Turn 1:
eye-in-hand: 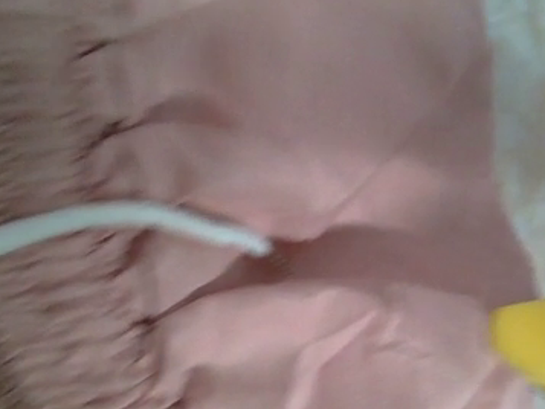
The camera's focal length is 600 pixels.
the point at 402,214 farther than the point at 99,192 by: 99 millimetres
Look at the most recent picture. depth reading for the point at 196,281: 165 millimetres
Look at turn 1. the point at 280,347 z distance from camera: 176 millimetres
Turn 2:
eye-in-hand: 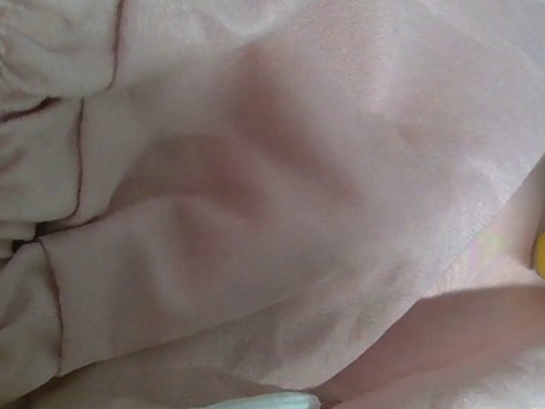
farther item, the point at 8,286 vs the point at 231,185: The point at 231,185
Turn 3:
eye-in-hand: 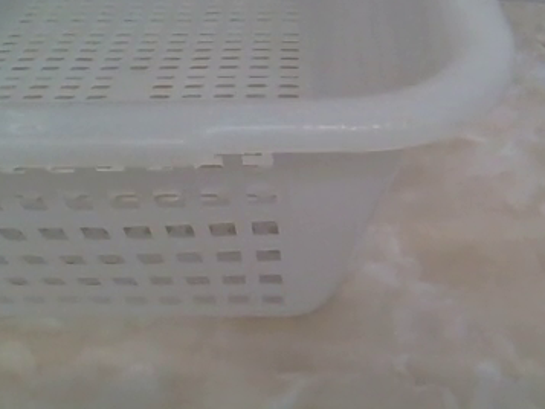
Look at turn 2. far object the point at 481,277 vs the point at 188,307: The point at 481,277
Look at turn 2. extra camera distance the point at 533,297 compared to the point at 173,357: 84 millimetres
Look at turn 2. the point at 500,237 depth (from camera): 198 millimetres
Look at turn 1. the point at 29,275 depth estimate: 136 millimetres
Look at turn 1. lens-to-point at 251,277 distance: 180 millimetres
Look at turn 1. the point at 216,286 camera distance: 170 millimetres
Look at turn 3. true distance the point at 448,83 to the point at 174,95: 212 millimetres
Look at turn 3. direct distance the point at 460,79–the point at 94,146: 68 millimetres
